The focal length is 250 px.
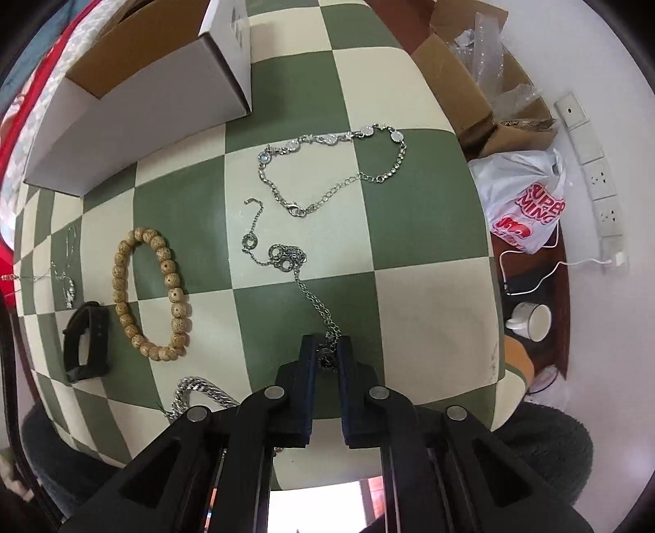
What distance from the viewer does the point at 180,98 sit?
93mm

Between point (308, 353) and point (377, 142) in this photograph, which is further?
point (377, 142)

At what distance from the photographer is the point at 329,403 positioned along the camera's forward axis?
130 millimetres

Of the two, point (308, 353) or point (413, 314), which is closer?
point (308, 353)

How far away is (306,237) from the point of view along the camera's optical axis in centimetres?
12.9

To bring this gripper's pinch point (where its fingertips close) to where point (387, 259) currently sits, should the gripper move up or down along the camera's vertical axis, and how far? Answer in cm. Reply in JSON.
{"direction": "up", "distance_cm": 4.7}

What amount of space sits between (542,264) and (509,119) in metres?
0.416

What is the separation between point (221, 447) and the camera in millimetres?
58

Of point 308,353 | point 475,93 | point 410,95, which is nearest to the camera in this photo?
point 308,353

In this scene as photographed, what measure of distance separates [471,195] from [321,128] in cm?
9.6

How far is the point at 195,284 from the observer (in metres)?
0.132

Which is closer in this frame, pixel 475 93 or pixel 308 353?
pixel 308 353

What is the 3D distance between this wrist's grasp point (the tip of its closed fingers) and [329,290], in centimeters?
3.1

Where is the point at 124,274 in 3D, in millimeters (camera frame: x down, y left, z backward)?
(-3, 140, -134)

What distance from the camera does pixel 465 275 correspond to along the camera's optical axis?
12.7cm

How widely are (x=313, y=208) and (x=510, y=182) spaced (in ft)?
1.693

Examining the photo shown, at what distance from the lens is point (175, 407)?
13.5cm

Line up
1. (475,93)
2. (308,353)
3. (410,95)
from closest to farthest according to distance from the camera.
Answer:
1. (308,353)
2. (410,95)
3. (475,93)

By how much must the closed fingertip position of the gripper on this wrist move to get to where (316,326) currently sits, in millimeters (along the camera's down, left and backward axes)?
(-11, 6, -1)

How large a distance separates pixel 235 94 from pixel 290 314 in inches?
5.01

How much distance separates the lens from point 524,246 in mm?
487

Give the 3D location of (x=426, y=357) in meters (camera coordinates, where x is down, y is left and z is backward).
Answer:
(0.044, -0.056, -0.128)

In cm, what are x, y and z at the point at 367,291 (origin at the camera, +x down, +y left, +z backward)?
(0.6, -2.1, -12.9)

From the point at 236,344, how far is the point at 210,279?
3.9 centimetres

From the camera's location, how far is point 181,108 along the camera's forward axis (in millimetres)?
102

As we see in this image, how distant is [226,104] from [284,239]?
3.52 inches

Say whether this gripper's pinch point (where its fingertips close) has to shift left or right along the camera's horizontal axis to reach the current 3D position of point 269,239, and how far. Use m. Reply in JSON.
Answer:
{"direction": "left", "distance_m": 0.031}
